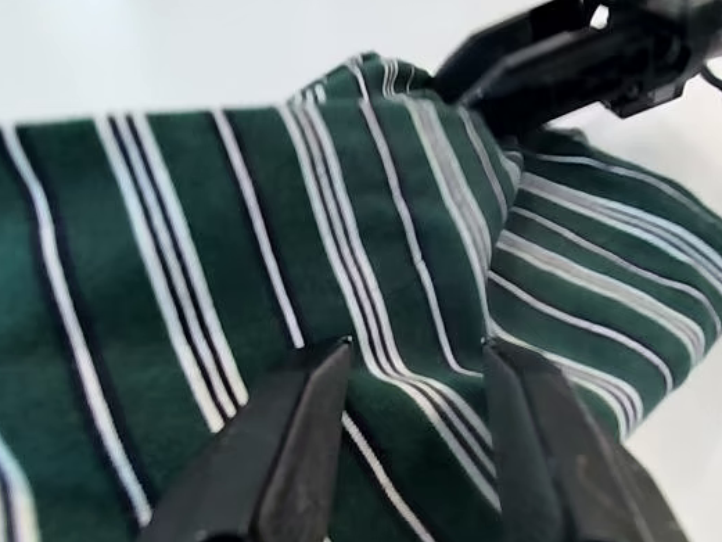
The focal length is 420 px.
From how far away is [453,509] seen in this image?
0.260 feet

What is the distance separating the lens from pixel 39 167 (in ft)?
0.27

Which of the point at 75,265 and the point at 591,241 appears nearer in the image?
the point at 75,265

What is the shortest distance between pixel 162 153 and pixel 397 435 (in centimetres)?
7.5

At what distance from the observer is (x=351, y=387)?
0.09 meters

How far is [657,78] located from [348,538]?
0.19m

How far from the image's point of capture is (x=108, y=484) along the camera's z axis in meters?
0.07

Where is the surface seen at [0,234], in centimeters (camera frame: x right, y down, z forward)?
(-7.1, -0.7, 9.1)

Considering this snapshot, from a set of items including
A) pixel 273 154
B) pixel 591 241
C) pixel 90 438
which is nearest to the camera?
pixel 90 438

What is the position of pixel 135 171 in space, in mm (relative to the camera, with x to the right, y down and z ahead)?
(-44, -19, 89)

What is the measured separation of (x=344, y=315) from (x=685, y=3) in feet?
0.51

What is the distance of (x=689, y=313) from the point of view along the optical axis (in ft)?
0.43

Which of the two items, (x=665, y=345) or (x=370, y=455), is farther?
(x=665, y=345)

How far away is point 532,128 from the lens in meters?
0.17

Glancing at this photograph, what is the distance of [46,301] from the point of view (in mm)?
89

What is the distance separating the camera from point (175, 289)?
0.10m

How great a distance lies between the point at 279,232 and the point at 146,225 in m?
0.03

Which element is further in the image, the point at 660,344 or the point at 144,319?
the point at 660,344

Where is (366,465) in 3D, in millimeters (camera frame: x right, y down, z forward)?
(1, 40, 84)

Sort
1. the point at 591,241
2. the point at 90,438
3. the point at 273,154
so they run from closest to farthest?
the point at 90,438 → the point at 273,154 → the point at 591,241

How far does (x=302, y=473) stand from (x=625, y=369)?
3.76 inches

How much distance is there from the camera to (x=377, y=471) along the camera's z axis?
0.270ft
